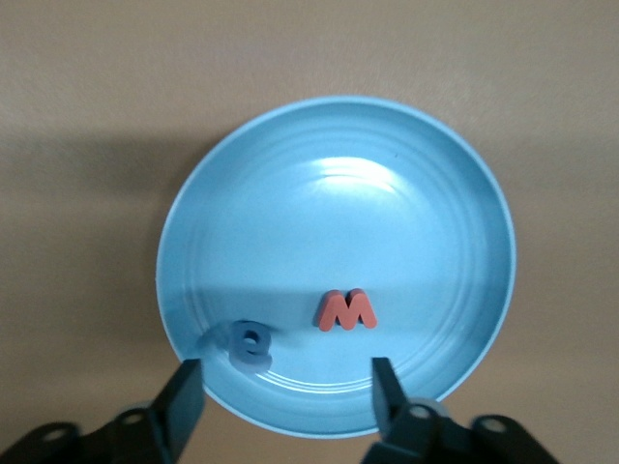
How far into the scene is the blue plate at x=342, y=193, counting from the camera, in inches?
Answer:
8.4 in
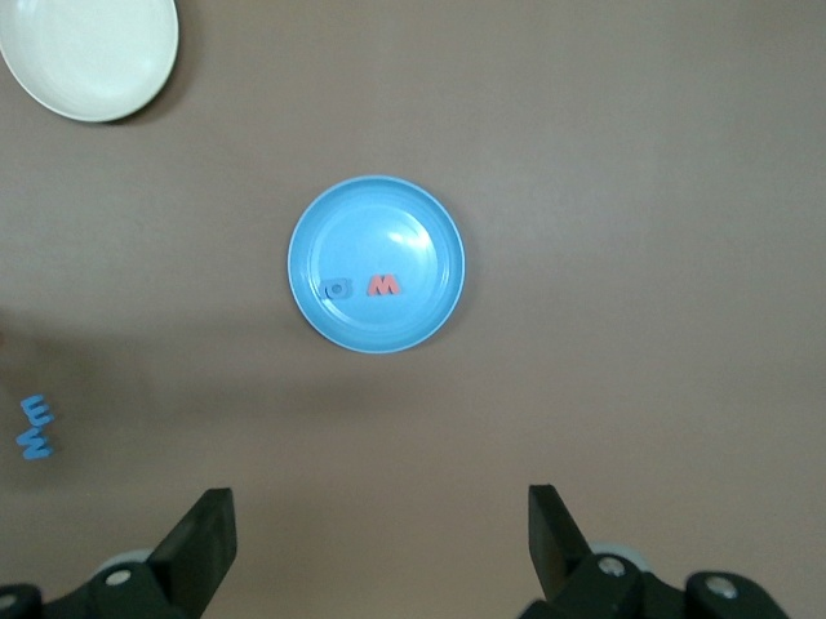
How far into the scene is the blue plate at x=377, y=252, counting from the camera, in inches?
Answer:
22.7 in
